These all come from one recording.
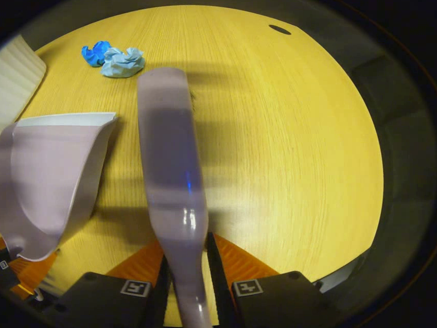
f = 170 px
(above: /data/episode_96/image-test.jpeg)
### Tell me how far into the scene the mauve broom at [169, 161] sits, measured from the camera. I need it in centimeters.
8.7 centimetres

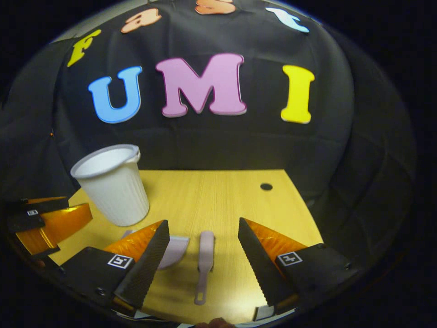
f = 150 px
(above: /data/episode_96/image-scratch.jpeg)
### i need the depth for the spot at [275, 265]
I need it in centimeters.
5.8 centimetres

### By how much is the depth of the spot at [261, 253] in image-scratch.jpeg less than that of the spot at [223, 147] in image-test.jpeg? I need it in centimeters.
7.3 centimetres

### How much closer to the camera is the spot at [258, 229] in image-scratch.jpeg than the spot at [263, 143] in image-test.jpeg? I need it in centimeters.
4.8 centimetres

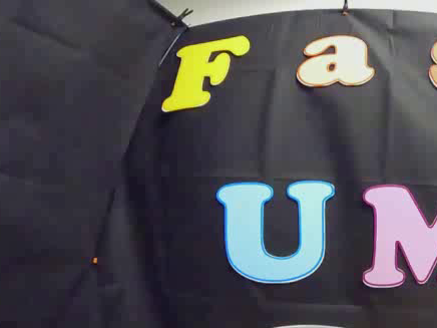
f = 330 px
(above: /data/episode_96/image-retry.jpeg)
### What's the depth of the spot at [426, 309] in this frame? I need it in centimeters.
44.6 centimetres

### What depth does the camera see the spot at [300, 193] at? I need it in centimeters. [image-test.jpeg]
15.6 centimetres

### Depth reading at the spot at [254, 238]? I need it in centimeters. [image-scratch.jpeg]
9.7 centimetres

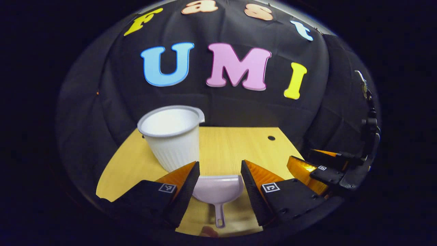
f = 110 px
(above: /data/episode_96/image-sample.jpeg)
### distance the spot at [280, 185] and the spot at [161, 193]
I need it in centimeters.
9.3 centimetres

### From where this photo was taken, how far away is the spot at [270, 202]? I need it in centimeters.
5.0 centimetres

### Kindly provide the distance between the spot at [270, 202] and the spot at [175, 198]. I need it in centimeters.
6.8 centimetres

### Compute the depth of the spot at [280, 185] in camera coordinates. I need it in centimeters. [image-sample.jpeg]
6.6 centimetres

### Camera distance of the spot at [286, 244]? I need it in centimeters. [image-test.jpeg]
14.5 centimetres

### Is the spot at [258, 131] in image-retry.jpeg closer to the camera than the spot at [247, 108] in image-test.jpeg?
no

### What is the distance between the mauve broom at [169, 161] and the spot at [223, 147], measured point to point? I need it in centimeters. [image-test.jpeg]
7.0 centimetres

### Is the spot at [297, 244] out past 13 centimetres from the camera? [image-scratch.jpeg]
no

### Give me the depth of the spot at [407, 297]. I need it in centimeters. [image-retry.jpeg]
47.0 centimetres

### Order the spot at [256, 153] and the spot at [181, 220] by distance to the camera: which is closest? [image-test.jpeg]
the spot at [181, 220]

